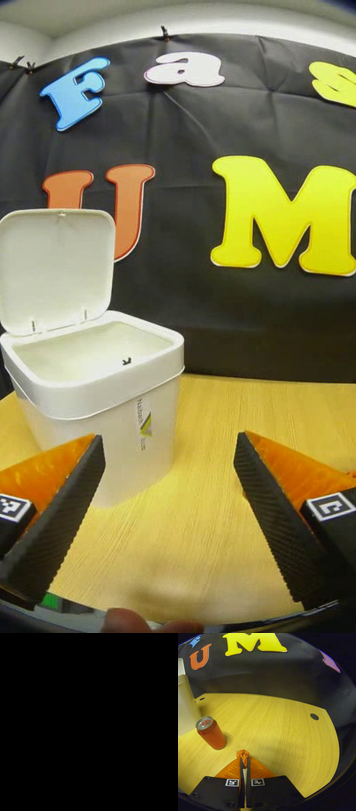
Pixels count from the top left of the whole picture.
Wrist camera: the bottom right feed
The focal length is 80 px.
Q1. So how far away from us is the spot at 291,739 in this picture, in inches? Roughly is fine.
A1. 10 inches

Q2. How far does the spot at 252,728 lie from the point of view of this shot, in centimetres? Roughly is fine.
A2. 29 centimetres

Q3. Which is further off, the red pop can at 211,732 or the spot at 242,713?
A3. The spot at 242,713

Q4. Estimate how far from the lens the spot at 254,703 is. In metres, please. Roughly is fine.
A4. 0.41 metres

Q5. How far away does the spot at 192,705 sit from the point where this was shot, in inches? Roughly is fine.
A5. 8 inches

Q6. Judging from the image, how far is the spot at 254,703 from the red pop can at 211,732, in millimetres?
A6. 305 millimetres

